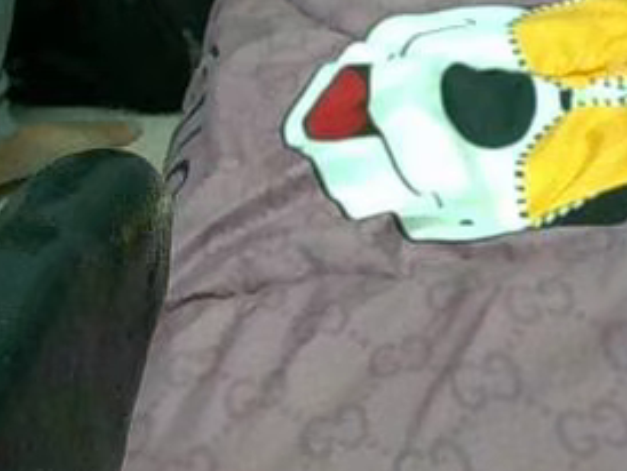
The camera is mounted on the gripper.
Measured from the camera, point <351, 21> is 40.3cm away.
Point <21, 296> lies at roughly 7.2cm from the camera.
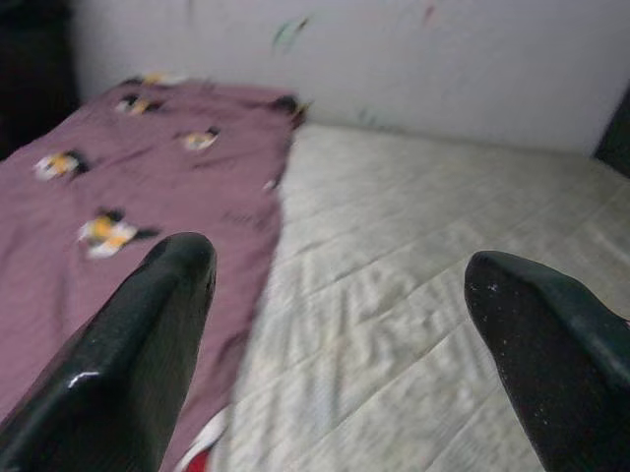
Measured from the camera, point <158, 301> is 6.9cm away.
Point <508, 196> lies at roughly 109.9cm from the camera.
